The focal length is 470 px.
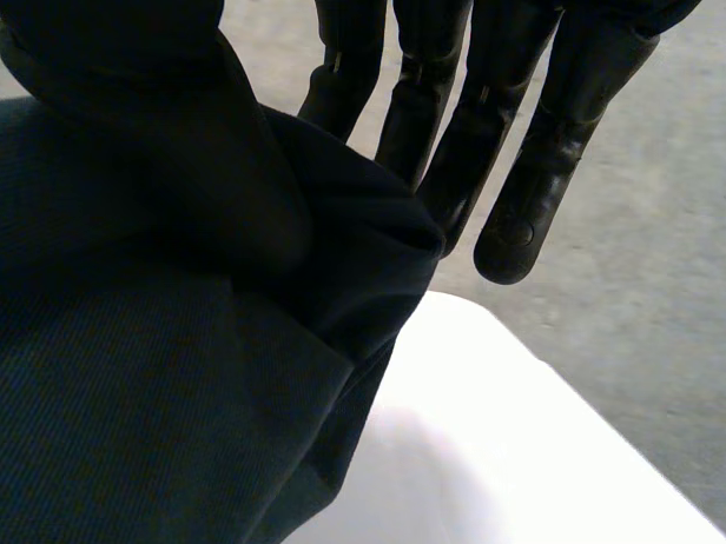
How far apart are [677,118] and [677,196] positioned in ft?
0.29

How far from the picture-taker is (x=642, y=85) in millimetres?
497

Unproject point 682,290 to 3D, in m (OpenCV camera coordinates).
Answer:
(0.394, 0.022, 0.568)

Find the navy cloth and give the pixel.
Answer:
(143, 403)

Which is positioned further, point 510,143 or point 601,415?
point 601,415

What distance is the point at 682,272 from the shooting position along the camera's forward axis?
1.841 feet

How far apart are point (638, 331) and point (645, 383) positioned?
0.251ft

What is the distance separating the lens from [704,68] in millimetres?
498

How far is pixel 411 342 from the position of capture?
1.196 ft

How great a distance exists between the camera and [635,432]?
2.034ft

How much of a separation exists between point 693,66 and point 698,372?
37.8 centimetres

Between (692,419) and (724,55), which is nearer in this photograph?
(724,55)

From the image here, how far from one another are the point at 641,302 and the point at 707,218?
12.2cm

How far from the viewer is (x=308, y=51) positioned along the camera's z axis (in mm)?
462

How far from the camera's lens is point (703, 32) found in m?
0.49

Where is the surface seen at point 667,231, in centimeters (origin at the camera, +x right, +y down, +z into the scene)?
(36.0, -4.8, 54.5)

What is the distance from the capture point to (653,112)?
50.6cm
